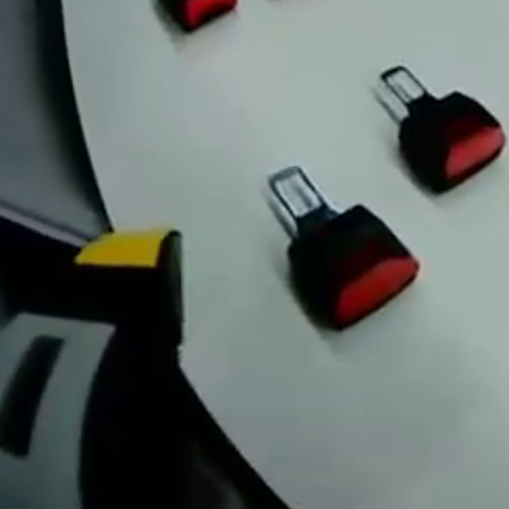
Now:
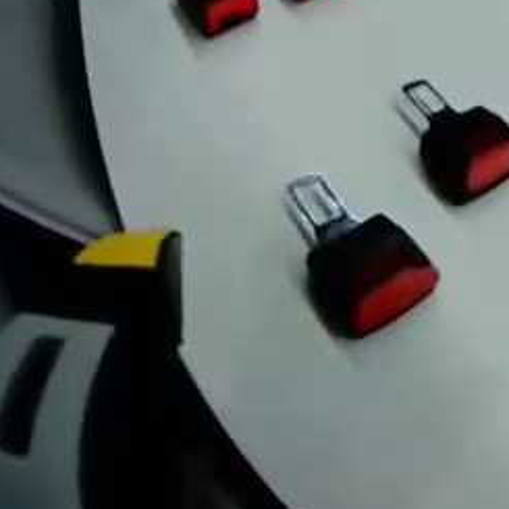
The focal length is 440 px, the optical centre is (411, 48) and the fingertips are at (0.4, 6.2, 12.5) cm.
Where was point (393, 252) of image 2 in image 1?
[372, 242]
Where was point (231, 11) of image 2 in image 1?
[210, 4]
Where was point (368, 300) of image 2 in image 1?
[349, 291]
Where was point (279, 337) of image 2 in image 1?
[264, 331]
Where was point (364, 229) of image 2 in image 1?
[344, 220]
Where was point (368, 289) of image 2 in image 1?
[349, 280]
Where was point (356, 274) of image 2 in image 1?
[337, 265]
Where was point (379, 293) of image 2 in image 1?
[359, 284]
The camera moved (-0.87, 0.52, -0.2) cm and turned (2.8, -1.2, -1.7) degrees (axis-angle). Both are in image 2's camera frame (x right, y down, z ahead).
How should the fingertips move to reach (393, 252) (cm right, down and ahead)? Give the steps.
Match in image 1: (372, 242)
Lens distortion: too large to triangulate
Depth ≈ 18.4 cm
Right of the camera ≈ -0.8 cm
Down from the camera ≈ 9.3 cm
From the fingertips = (right, down, depth) - fingertips = (-0.8, 9.3, 18.4) - (0.4, 6.2, 12.5) = (-1.2, 3.1, 5.9) cm
Would the fingertips close on that exact spot? no
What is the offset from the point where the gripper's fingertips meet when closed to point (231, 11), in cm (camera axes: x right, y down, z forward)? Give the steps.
Match in image 1: (210, 4)
Lens distortion: too large to triangulate
Depth ≈ 30.9 cm
Right of the camera ≈ -13.5 cm
Down from the camera ≈ -2.8 cm
From the fingertips = (right, down, depth) - fingertips = (-13.5, -2.8, 30.9) - (0.4, 6.2, 12.5) = (-13.9, -9.0, 18.4) cm
Would the fingertips close on that exact spot? no
